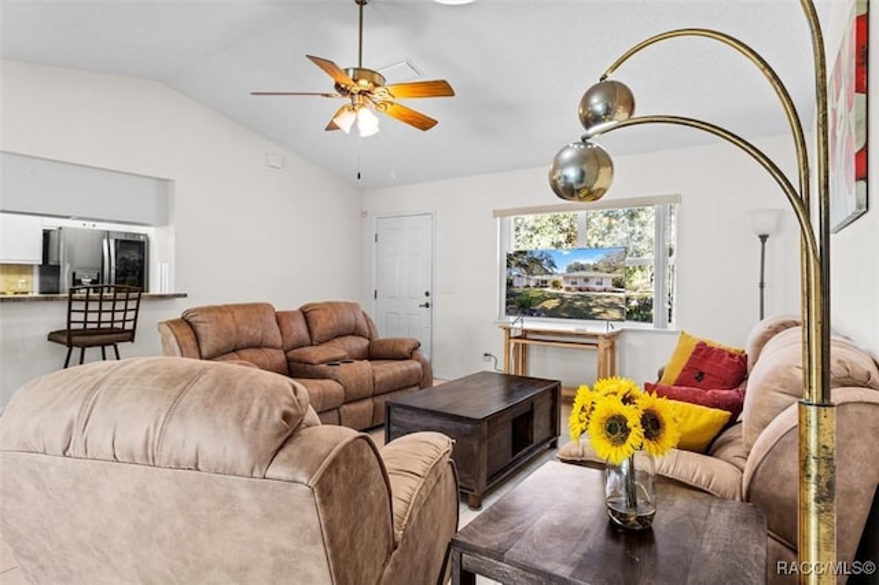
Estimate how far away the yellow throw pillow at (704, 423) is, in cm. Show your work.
Edge pixels: (673, 415), (731, 415)
Actual size: about 21.1 cm
Size in pixels = 731 - 673 = 58 px
Focal length: about 490 px
Depth = focal length * actual size / size in pixels = 490 * 21.1 / 58 = 178.3 cm
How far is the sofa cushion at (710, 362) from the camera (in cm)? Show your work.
Edge pixels: (677, 376), (747, 376)
Actual size: about 37.1 cm
Size in pixels = 747 - 677 = 70 px
Depth = focal length * actual size / size in pixels = 490 * 37.1 / 70 = 259.7 cm
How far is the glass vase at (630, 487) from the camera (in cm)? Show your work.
Edge pixels: (635, 454), (638, 530)
Actual size: about 18.3 cm
Size in pixels = sqrt((638 - 635)^2 + (530 - 454)^2) = 76 px
Depth = focal length * actual size / size in pixels = 490 * 18.3 / 76 = 118.0 cm
